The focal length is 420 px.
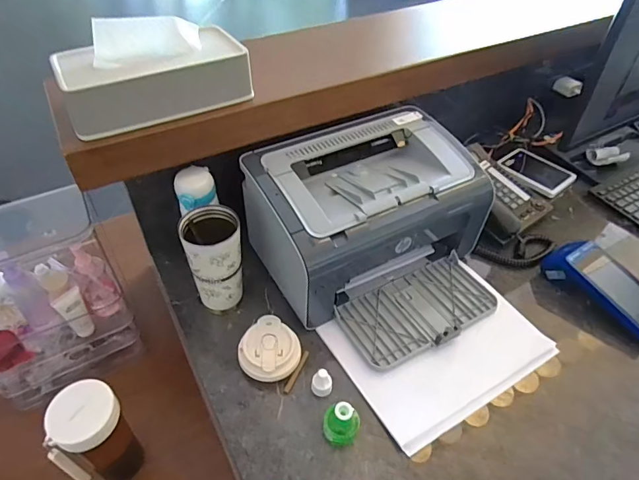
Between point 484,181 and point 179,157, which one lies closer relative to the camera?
point 179,157

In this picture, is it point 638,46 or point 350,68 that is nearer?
point 638,46

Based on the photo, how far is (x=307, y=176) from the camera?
25.45 inches

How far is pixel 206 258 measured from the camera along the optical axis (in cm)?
56.5

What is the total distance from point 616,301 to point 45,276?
921 mm

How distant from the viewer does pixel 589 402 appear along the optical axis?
0.592 meters

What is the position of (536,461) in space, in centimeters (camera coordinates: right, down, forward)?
(26.5, 27.1, 53.3)

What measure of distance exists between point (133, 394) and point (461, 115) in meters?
0.894

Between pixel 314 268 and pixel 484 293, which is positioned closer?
pixel 314 268

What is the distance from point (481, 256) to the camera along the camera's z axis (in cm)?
78.8

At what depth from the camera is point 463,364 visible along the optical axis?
60.8 cm

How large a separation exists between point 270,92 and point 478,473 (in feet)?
2.420

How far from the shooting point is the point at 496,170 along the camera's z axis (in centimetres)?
88.3

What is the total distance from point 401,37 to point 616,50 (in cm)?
47.6

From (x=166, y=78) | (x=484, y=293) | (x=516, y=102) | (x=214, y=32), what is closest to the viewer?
(x=166, y=78)

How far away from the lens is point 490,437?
0.558 metres

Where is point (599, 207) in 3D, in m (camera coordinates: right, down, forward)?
(0.556, -0.065, 0.876)

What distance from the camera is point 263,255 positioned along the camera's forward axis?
2.310 ft

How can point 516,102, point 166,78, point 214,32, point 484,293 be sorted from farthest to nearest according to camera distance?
point 516,102
point 484,293
point 214,32
point 166,78

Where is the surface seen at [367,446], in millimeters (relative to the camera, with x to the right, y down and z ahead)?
(59, 260, 536)

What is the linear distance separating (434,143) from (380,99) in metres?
0.123

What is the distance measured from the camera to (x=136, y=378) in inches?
30.45

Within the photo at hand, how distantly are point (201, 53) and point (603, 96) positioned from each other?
0.680 m
